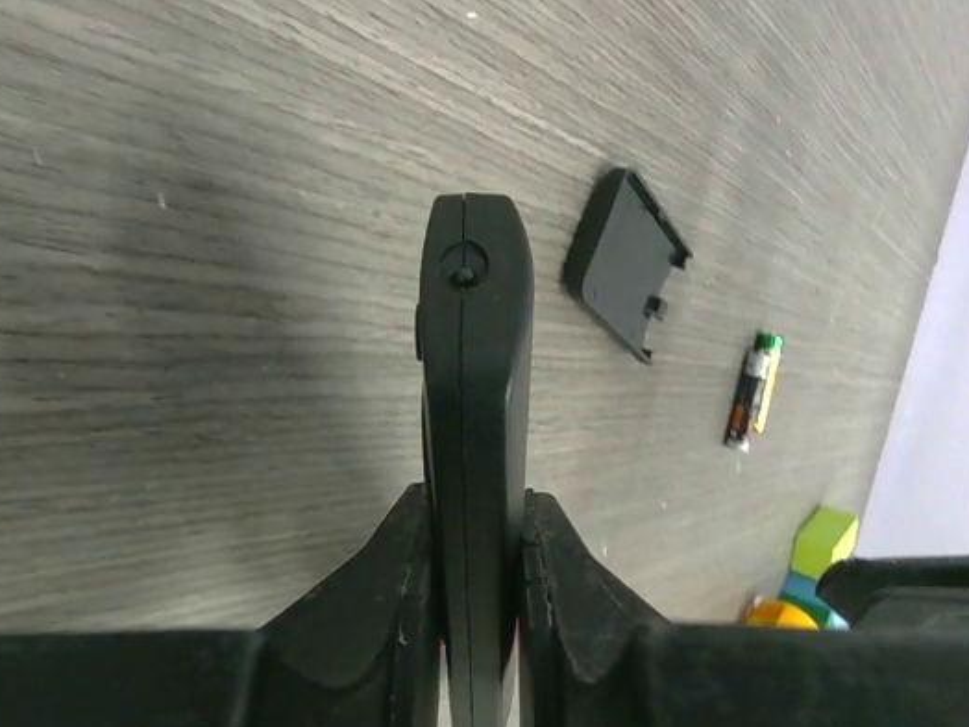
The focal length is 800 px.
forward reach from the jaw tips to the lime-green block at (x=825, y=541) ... 0.175 m
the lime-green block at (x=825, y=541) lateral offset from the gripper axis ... 0.213 m to the right
